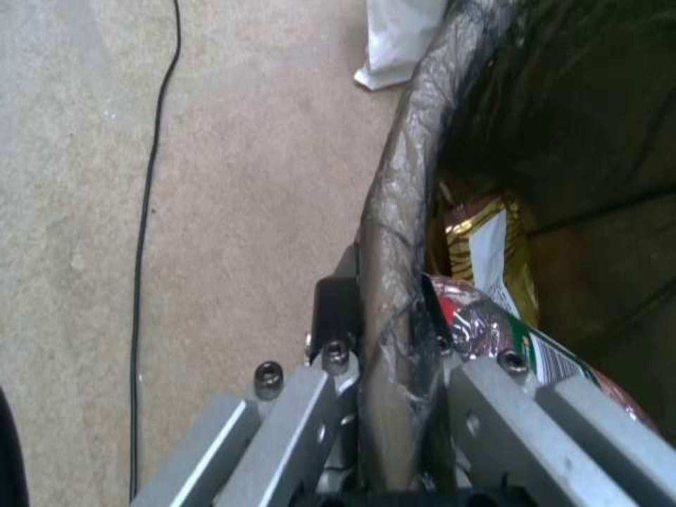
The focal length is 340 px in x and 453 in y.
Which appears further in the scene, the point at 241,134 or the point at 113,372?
the point at 241,134

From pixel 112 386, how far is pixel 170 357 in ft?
0.190

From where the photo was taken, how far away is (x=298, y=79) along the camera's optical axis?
1.890 feet

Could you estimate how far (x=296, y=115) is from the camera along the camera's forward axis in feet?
1.777

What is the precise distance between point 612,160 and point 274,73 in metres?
0.488

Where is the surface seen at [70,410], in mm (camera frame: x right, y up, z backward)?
(-266, -116, -341)

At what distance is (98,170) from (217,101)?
0.584 ft

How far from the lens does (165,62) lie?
548 mm

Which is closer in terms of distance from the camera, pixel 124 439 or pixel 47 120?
pixel 124 439

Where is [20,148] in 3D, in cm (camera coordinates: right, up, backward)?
(-41.7, 10.6, -45.1)

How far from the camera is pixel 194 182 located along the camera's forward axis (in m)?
0.469

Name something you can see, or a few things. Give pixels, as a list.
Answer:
- crushed red-and-white cup (493, 330)

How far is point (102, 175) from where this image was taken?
0.452 metres

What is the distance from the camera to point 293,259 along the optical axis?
0.444 metres

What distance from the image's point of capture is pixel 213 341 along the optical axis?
390mm

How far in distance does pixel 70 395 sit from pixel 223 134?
0.307m

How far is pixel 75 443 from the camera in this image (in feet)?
1.084

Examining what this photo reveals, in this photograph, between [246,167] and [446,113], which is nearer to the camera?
[446,113]
